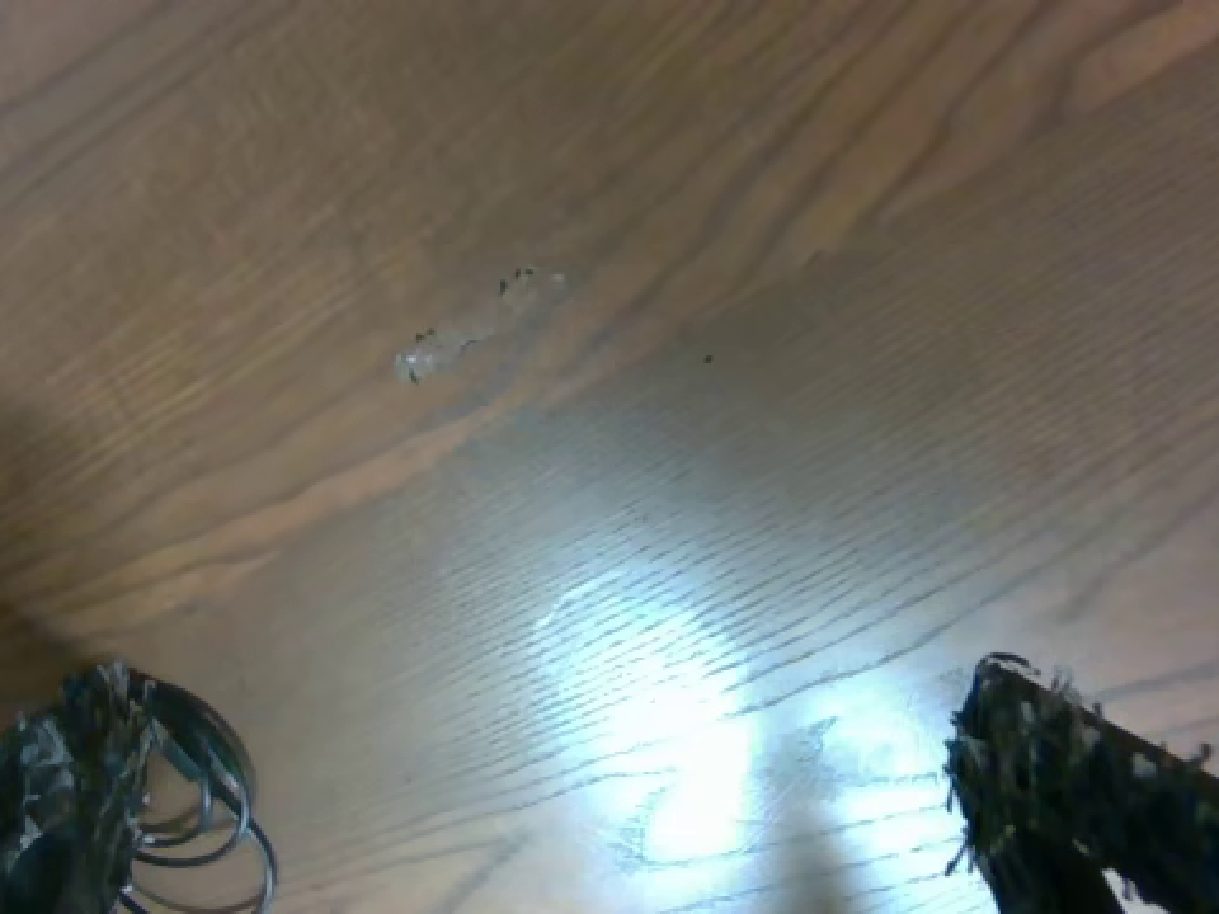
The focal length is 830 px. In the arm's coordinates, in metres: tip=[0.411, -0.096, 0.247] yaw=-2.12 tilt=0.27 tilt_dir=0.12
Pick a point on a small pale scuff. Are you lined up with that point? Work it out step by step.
Small pale scuff: pixel (471, 326)
Spot straight below the gripper: (637, 408)
Offset right in the picture ≈ -0.070 m
Offset up in the picture ≈ 0.034 m
Picture right, in the arm's axes = (cos(yaw), sin(yaw)) = (cos(-2.12), sin(-2.12)) = (-0.522, -0.853)
Picture up, in the arm's axes = (-sin(yaw), cos(yaw)) = (0.853, -0.522)
Move = offset right · picture right + offset up · picture up = -0.070 · (-0.522, -0.853) + 0.034 · (0.853, -0.522) = (0.066, 0.042) m
Goal = tip + move = (0.411, -0.096) + (0.066, 0.042) = (0.477, -0.054) m
Length of the move = √(0.066² + 0.042²) = 0.078 m
Lined up (within 0.02 m)? 0.078 ≥ 0.02, so no
